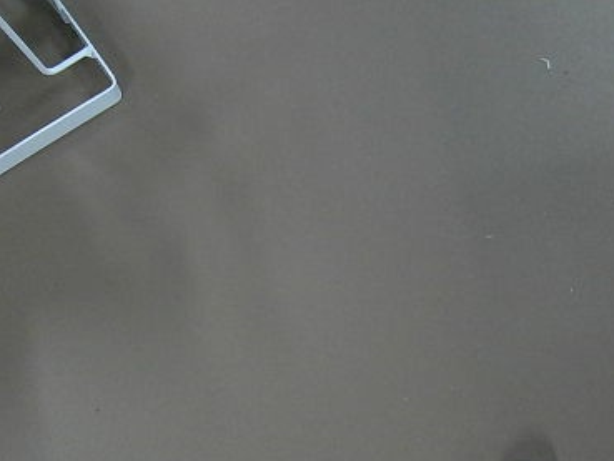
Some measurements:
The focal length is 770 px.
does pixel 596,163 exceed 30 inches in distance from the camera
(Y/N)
N.
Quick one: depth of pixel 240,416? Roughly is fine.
37 centimeters.
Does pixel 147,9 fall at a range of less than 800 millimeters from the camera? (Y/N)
Y.
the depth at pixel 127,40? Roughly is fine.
The camera is 43 centimeters from pixel 127,40.
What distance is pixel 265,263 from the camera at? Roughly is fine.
Depth: 39 centimeters.
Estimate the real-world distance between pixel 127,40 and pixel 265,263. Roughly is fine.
14 centimeters or so.
